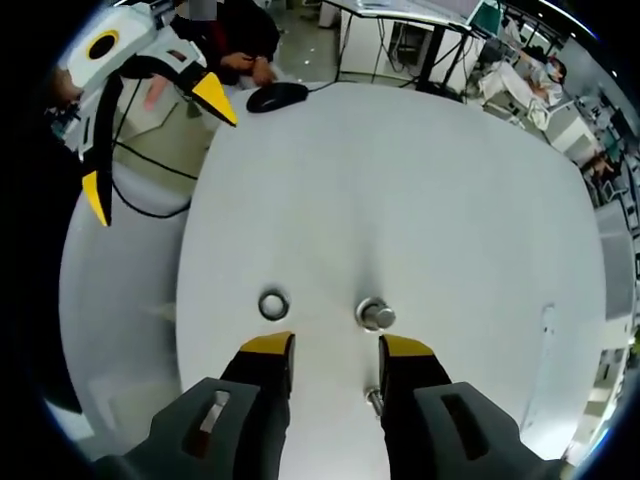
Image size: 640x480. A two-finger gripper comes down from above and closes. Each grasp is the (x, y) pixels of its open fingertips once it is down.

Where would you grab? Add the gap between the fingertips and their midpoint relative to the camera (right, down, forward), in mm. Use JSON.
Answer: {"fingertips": [[355, 310], [397, 322]], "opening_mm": 42, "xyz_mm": [44, 68, 184]}

